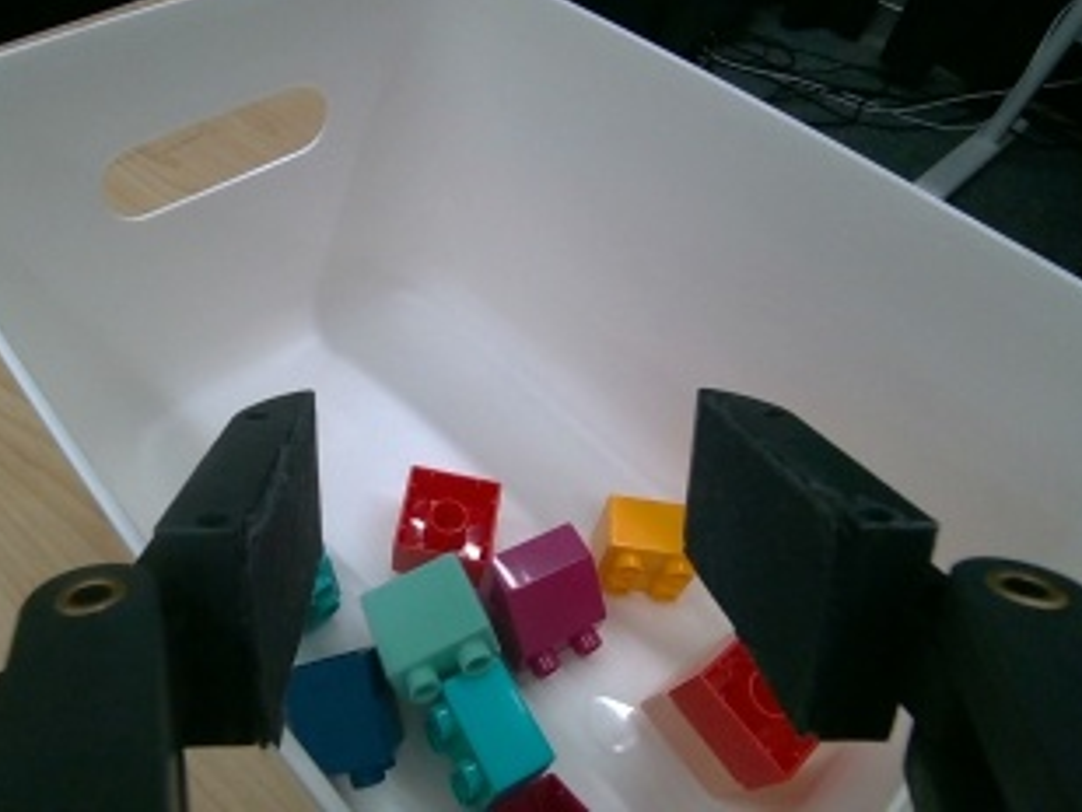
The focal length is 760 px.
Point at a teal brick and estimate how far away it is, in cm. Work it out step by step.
Pixel: (432, 631)
Endpoints: (380, 656), (480, 605)
Span in the image = sqrt((480 - 380)^2 + (656 - 605)^2) = 112 px
Physical span: about 3.0 cm
Depth = focal length * physical span / span in the image = 760 * 3.0 / 112 = 20.4 cm
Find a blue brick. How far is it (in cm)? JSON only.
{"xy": [344, 708], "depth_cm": 20.9}
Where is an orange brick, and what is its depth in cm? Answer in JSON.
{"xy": [639, 547], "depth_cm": 24.0}
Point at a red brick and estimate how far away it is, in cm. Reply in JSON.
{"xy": [449, 516], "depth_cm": 24.8}
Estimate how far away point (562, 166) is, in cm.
25.3
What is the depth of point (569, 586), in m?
0.231
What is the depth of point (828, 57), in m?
1.867
